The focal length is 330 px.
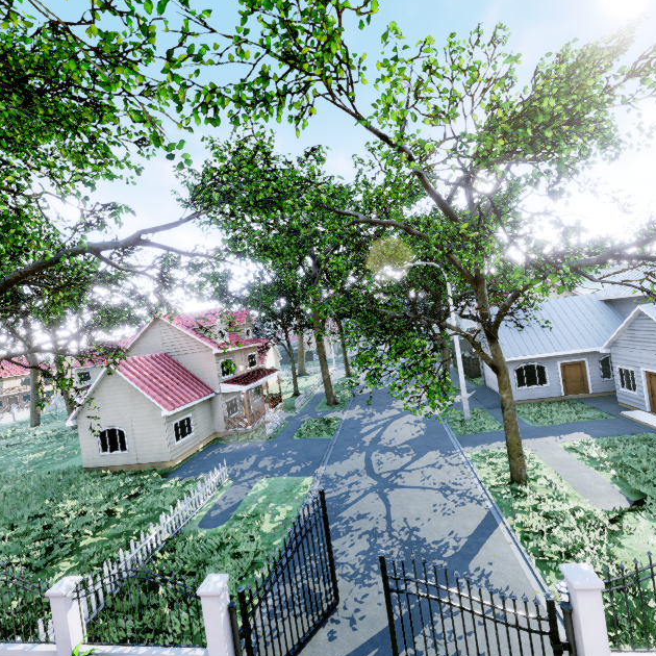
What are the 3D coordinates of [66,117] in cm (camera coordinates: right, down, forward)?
(-749, -602, 949)

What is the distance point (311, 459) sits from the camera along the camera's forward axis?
59.2 ft

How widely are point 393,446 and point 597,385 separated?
14.0 metres

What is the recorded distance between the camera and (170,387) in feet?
68.7

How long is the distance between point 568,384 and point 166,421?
2498 centimetres

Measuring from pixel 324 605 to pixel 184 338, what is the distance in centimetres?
2014

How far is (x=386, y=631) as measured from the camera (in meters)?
7.49

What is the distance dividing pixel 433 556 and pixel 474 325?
70719mm

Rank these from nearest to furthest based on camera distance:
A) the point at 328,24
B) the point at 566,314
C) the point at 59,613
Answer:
1. the point at 328,24
2. the point at 59,613
3. the point at 566,314

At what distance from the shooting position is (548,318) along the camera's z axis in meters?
23.0

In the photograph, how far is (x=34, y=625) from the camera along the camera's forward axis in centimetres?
915

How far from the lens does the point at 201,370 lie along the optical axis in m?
24.3

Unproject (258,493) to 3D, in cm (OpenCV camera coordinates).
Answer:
(-311, 738, 1487)

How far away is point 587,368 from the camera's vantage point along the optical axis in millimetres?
21160

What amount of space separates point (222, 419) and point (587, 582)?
887 inches

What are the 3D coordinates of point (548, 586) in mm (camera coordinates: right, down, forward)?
(5341, 6289, 8113)

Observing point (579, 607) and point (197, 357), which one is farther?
point (197, 357)

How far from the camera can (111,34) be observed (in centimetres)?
531

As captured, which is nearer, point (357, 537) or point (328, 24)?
point (328, 24)

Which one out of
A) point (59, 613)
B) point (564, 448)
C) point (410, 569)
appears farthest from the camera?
point (564, 448)

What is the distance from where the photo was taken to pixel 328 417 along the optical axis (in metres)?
26.1

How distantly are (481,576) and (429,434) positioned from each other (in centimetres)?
1086

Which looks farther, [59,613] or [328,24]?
[59,613]
